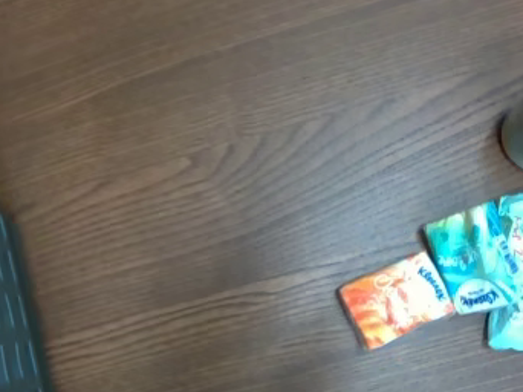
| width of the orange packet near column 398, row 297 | 48 millimeters |
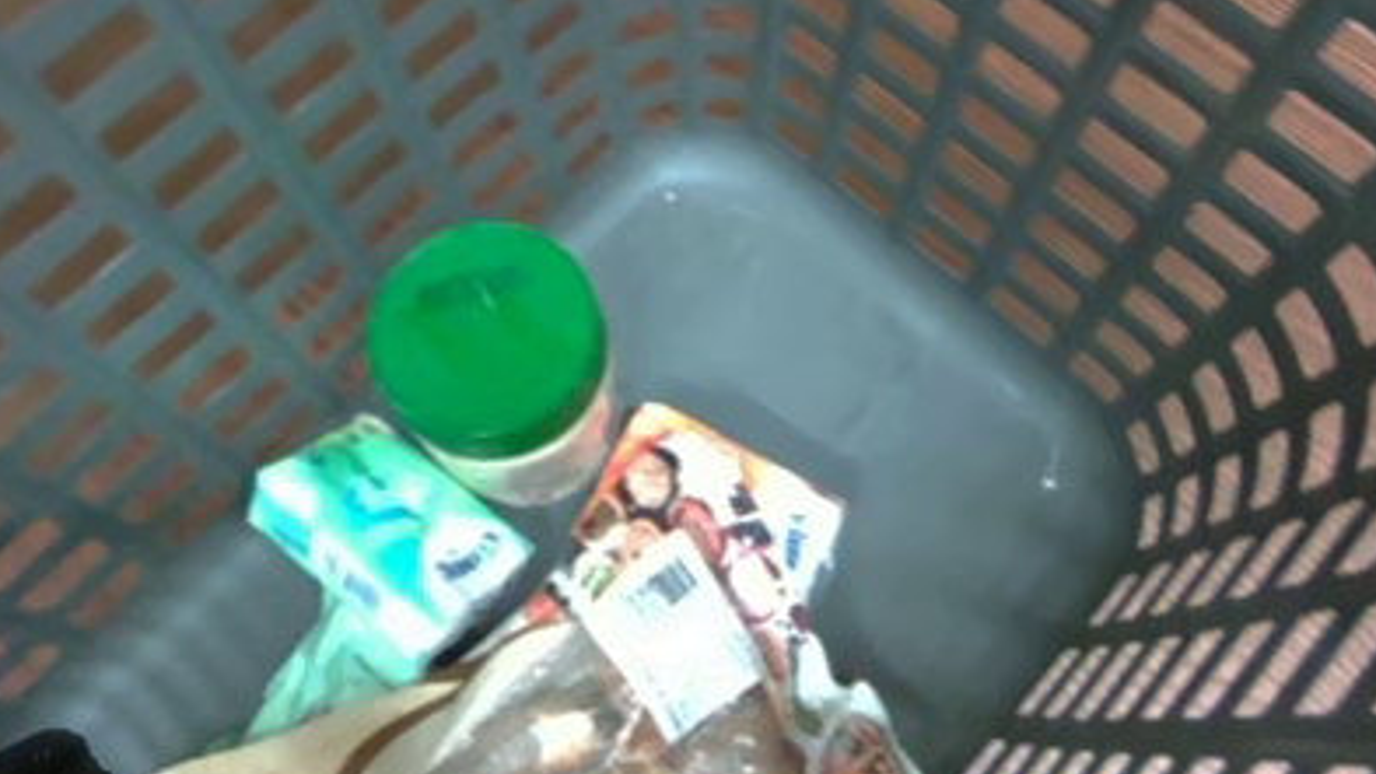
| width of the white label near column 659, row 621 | 35 millimeters |
